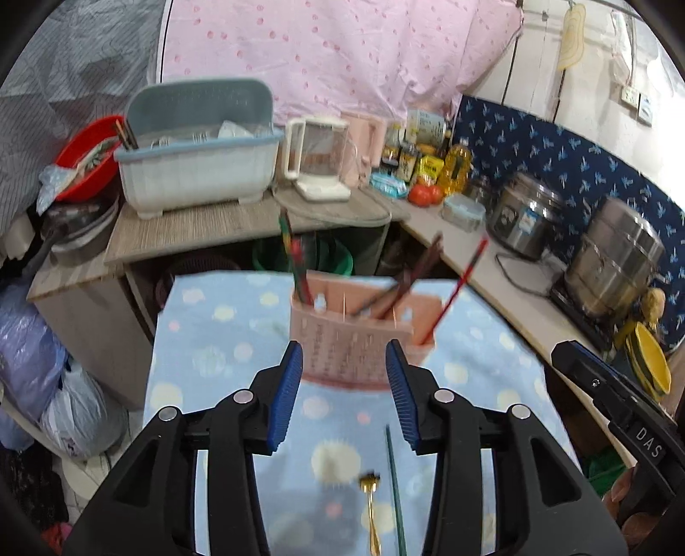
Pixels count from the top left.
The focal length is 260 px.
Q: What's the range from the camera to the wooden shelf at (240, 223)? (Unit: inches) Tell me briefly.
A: The wooden shelf at (240, 223) appears at a camera distance of 21.4 inches.
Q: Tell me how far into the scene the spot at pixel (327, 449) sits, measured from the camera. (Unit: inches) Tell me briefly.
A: The spot at pixel (327, 449) is at a depth of 11.0 inches.
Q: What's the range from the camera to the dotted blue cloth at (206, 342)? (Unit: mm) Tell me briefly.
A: The dotted blue cloth at (206, 342) is at a depth of 363 millimeters.
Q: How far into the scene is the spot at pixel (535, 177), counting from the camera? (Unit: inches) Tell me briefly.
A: Looking through the camera, the spot at pixel (535, 177) is about 26.9 inches away.
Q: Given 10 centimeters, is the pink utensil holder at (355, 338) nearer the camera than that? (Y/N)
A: N
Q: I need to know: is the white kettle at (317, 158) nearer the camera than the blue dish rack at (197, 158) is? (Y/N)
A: N
